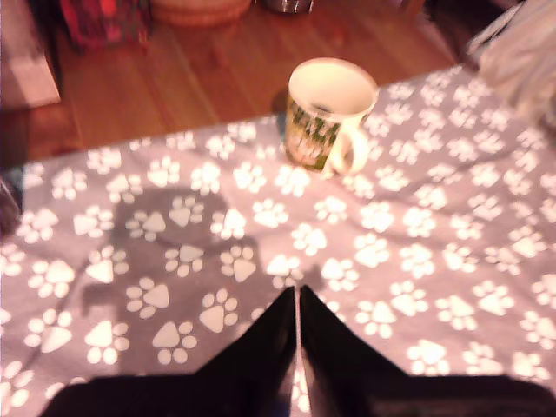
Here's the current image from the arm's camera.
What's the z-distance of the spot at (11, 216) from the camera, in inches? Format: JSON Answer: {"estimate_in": 12.7}
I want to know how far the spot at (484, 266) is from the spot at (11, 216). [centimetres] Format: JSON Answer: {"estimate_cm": 41.4}
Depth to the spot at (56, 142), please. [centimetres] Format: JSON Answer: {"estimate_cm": 38.9}
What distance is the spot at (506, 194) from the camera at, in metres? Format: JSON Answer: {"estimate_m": 0.423}
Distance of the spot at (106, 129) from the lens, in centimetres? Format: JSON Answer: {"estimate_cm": 40.7}
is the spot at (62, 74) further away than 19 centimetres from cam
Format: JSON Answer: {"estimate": true}
